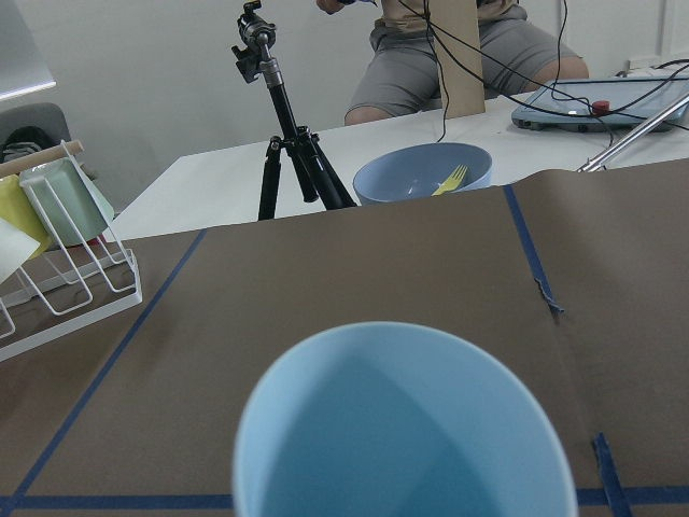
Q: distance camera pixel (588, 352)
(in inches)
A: 14.1 inches
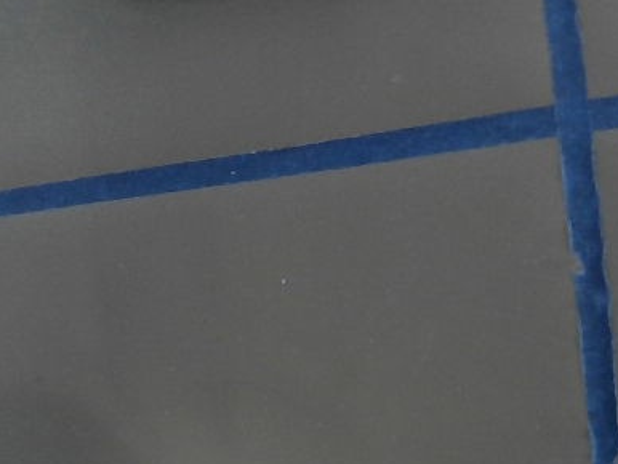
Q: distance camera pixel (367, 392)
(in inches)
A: 9.3 inches
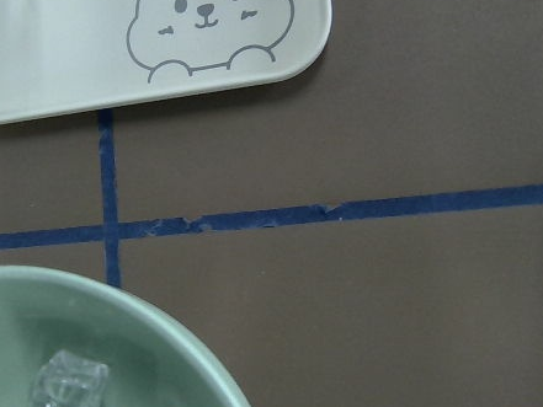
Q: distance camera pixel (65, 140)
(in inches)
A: 13.9 inches
